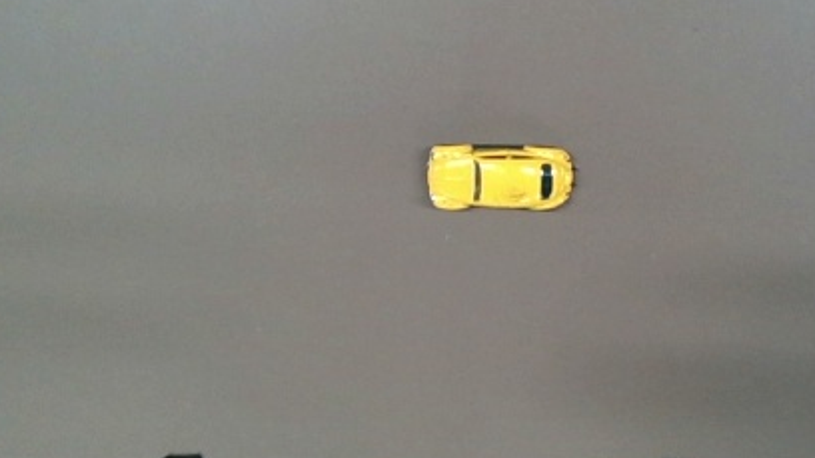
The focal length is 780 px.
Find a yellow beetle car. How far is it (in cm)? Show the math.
Location: (492, 177)
Edge pixels: (428, 177), (574, 177)
Size in pixels = 574 - 428 = 146 px
True size: about 10.6 cm
Depth = focal length * true size / size in pixels = 780 * 10.6 / 146 = 56.6 cm
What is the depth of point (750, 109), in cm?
56.8
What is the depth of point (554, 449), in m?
0.623
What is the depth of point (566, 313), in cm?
60.2
